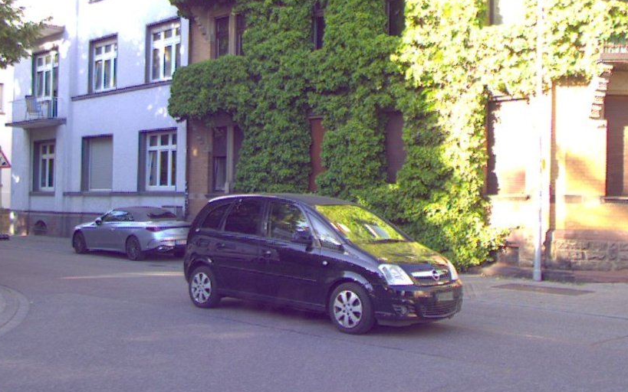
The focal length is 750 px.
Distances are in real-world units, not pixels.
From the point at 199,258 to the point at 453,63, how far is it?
350 inches

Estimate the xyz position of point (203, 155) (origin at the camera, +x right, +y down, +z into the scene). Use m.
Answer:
(-3.54, -1.22, 23.77)

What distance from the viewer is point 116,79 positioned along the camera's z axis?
2755 cm

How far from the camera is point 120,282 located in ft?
43.0

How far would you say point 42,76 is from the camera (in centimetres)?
3124

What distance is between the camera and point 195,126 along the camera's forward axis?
23.7m

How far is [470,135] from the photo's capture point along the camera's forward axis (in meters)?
17.6

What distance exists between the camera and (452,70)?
57.2 feet

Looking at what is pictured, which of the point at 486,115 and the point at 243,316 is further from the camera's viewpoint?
the point at 486,115

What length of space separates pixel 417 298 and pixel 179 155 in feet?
55.9

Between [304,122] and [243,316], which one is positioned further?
[304,122]

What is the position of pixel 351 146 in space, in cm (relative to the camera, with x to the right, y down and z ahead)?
(88, -120, 1924)

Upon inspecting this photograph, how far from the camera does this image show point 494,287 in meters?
14.1

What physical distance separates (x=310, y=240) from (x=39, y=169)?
25.3m

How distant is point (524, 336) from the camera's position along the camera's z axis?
8.73m

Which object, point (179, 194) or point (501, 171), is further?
point (179, 194)

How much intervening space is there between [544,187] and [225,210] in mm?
8481

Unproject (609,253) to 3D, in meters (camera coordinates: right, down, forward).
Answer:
(5.98, 1.13, 16.39)

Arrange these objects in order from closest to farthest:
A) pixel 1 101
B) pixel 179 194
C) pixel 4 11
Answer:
pixel 4 11
pixel 179 194
pixel 1 101

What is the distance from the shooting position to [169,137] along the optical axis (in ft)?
96.0

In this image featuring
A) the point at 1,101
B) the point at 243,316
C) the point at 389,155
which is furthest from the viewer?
the point at 1,101

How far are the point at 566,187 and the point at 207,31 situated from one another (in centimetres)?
1233

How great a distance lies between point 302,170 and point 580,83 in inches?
302
